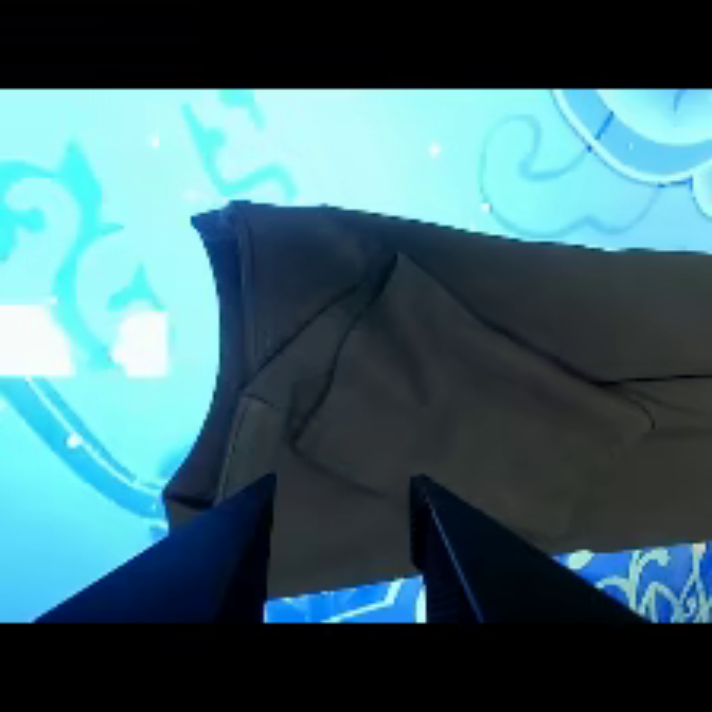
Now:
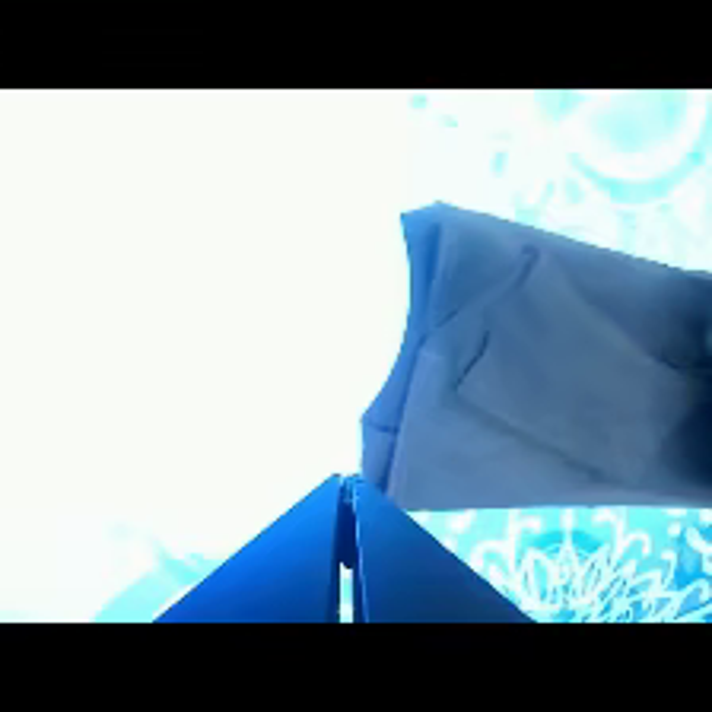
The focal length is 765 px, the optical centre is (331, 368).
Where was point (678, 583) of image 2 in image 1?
out of view
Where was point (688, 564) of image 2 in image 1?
out of view
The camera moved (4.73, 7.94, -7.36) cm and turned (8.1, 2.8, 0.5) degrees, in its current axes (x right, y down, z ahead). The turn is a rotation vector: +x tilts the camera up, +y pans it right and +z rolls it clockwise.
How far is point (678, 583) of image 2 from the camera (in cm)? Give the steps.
Same point in image 1: out of view, so can't triangulate
Depth: about 62.3 cm
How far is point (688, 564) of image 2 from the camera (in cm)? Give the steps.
Same point in image 1: out of view, so can't triangulate
Depth: about 62.3 cm
